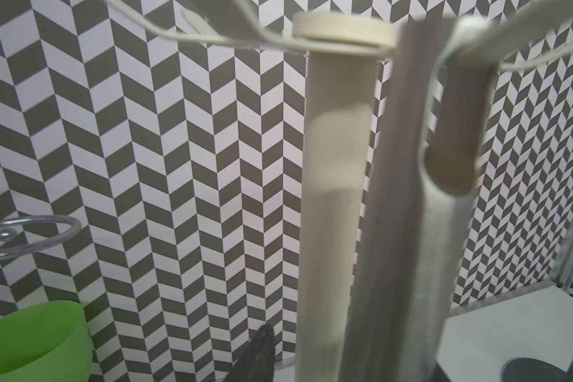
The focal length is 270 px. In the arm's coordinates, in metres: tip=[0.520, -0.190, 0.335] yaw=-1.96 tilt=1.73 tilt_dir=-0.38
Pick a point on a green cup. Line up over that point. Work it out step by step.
Green cup: pixel (24, 347)
Spot straight below the gripper: (317, 339)
Error right in the image: about -0.291 m
Error up in the image: about 0.135 m (as if seen from straight overhead; perspective puts the point's pixel below the landing spot)
Image right, in the arm's axes = (cos(yaw), sin(yaw)) = (cos(-1.96), sin(-1.96)) = (-0.379, -0.925)
Image up, in the arm's axes = (-sin(yaw), cos(yaw)) = (0.925, -0.379)
Move = error right * image right + error up * image up = -0.291 * (-0.379, -0.925) + 0.135 * (0.925, -0.379) = (0.235, 0.218) m
Target = tip + move = (0.520, -0.190) + (0.235, 0.218) = (0.755, 0.028) m
Length of the move = sqrt(0.235^2 + 0.218^2) = 0.321 m
Lined up before moving (within 0.02 m)? 0.321 >= 0.02, so no
